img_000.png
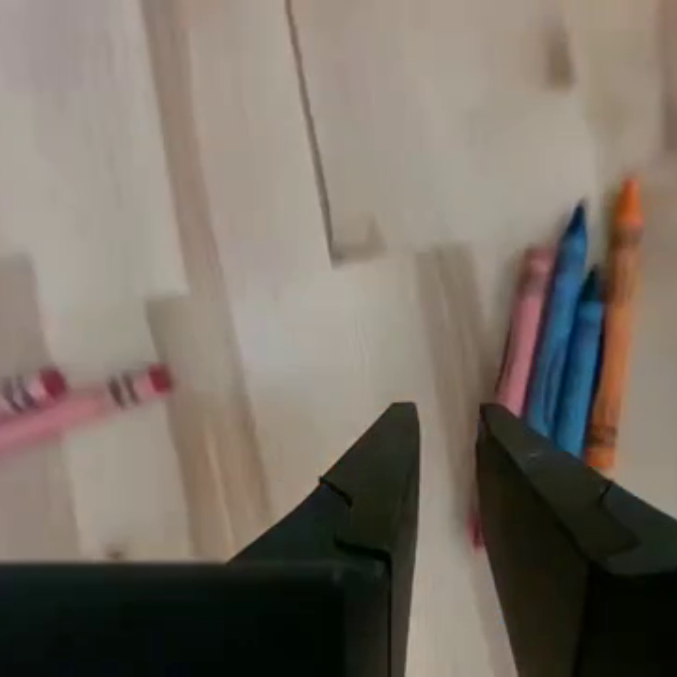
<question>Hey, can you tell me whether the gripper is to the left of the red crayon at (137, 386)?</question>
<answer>No</answer>
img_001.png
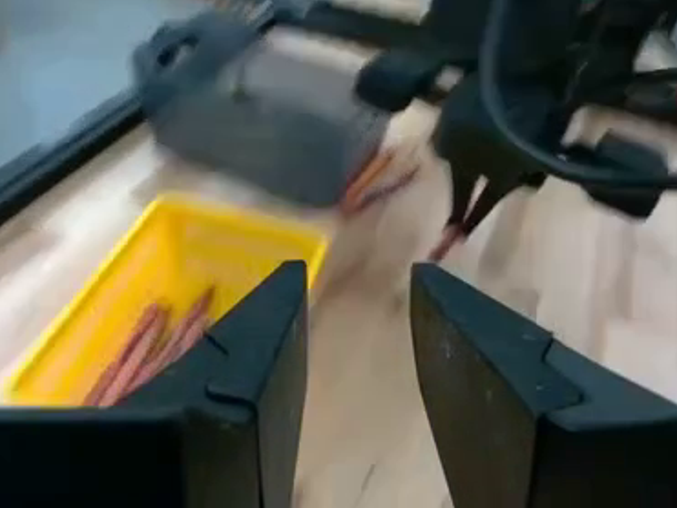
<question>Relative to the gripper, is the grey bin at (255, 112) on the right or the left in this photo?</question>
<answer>Left</answer>
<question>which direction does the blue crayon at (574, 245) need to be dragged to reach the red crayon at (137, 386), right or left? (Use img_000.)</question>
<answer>Left</answer>
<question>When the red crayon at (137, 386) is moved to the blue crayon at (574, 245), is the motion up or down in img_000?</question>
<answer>Up</answer>
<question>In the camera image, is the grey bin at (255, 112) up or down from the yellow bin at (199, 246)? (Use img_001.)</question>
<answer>Up</answer>
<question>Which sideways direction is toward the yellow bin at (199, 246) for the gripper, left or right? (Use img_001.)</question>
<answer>Left</answer>
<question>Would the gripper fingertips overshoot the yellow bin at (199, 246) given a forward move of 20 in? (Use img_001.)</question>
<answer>Yes</answer>
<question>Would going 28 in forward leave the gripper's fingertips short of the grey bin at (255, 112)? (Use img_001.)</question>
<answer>No</answer>
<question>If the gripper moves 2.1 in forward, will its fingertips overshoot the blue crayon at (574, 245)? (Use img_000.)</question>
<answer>No</answer>
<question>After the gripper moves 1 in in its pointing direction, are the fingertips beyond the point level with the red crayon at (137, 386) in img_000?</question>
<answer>No</answer>
